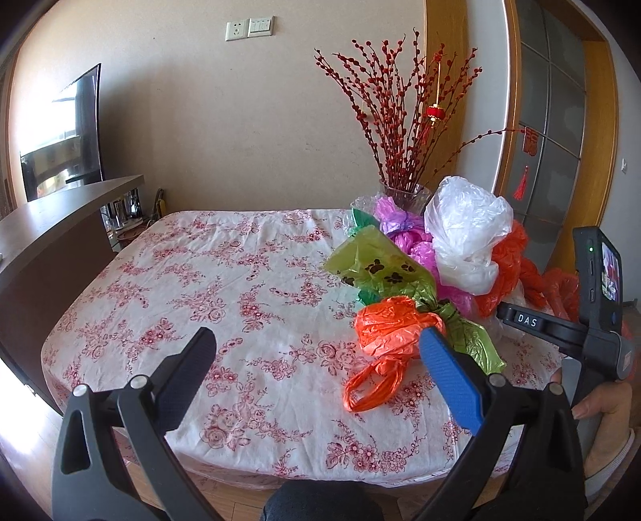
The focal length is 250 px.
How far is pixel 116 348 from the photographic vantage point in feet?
0.554

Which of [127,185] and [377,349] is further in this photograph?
[127,185]

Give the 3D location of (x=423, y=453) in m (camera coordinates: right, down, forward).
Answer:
(0.074, 0.135, 0.122)

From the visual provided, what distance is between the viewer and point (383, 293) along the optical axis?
21.1 cm

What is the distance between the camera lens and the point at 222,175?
83.0 cm

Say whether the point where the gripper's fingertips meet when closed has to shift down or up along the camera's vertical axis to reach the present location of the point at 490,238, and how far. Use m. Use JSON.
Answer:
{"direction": "up", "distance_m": 0.054}

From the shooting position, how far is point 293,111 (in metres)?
0.697

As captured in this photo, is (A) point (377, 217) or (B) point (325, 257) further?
(B) point (325, 257)

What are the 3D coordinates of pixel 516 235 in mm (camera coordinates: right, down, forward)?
(212, -28, 200)

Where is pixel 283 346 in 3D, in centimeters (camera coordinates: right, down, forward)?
(-3.0, 7.3, 20.1)

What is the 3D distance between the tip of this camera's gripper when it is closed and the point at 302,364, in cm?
7.6

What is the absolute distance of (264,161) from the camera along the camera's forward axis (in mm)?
797

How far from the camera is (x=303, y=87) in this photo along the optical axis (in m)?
0.648

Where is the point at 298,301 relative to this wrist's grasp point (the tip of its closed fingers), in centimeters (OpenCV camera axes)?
(-2.1, 0.6, 12.4)

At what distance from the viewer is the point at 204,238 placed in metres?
0.349

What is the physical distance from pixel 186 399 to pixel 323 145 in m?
0.815

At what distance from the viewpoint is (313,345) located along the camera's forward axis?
20.5 centimetres

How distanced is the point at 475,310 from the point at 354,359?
129mm

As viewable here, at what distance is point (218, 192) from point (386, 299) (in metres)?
0.851

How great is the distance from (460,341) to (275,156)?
0.790 m

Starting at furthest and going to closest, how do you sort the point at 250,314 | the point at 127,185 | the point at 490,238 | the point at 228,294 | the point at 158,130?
the point at 158,130 → the point at 127,185 → the point at 228,294 → the point at 250,314 → the point at 490,238

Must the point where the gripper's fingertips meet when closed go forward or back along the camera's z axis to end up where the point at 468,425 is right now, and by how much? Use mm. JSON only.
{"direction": "back", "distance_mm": 74}

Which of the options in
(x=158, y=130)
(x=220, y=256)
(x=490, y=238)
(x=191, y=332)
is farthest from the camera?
(x=158, y=130)

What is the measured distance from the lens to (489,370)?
0.490 ft

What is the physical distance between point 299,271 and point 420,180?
66.0cm

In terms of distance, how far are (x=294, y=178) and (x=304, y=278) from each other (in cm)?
62.4

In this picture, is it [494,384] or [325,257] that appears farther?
[325,257]
